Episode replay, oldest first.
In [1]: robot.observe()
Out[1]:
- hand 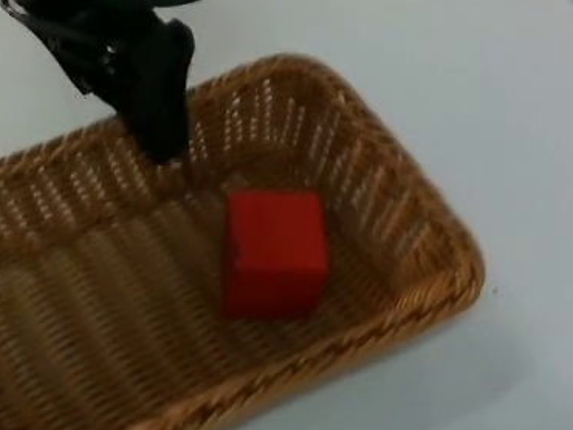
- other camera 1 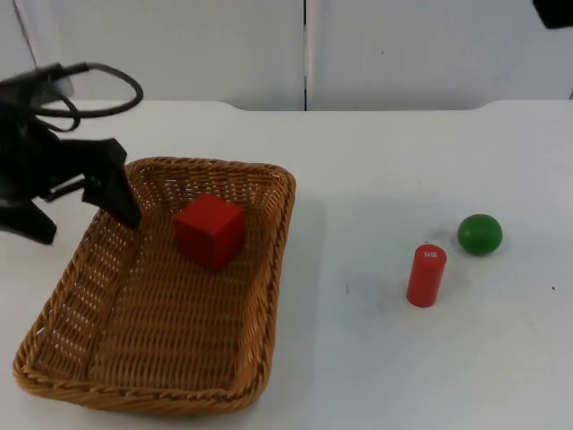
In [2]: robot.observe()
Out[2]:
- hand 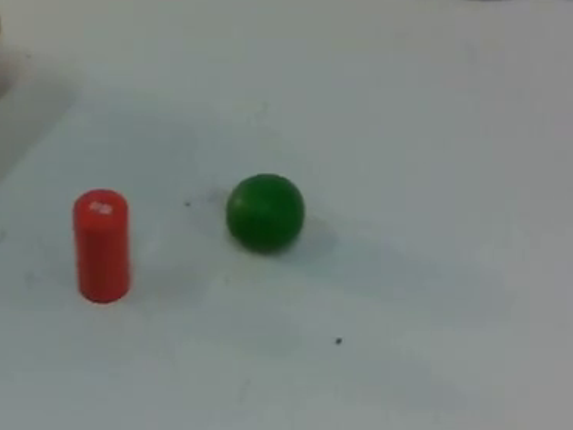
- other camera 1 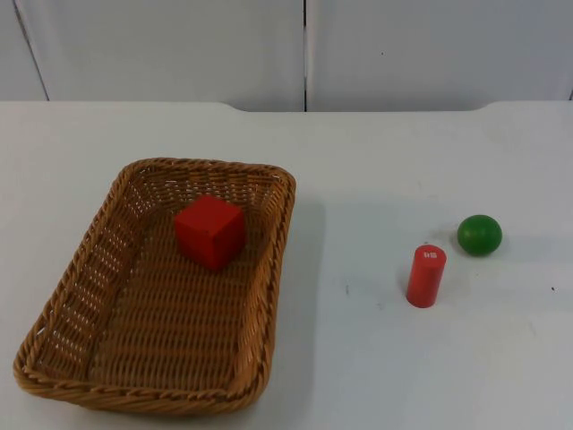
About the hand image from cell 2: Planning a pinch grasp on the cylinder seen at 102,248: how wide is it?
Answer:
2.8cm
